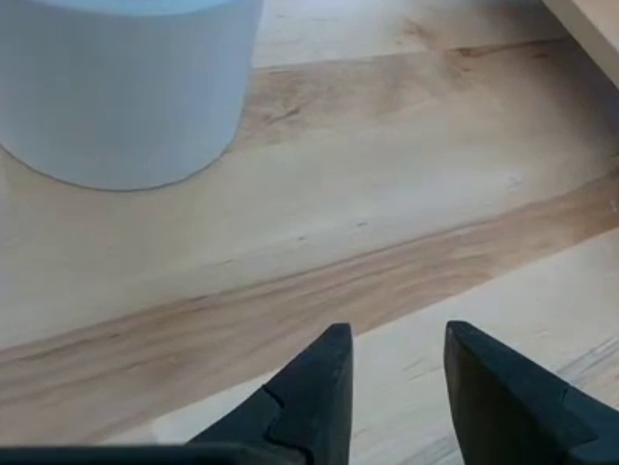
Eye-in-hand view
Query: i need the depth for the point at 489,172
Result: 23.7 cm
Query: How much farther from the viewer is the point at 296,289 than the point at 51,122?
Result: 2.6 cm
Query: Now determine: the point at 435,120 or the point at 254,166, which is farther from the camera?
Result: the point at 435,120
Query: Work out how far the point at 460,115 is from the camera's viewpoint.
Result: 25.3 cm
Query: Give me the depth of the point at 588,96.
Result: 29.4 cm
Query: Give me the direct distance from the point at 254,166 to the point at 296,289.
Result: 5.4 cm
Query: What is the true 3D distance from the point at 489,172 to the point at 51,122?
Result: 18.0 cm
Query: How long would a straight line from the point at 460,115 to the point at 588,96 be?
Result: 10.2 cm
